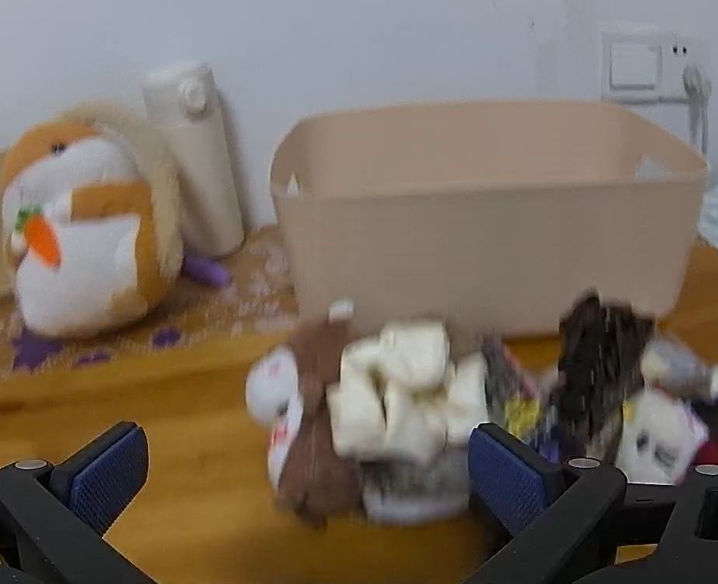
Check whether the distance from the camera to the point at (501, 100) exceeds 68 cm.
No.
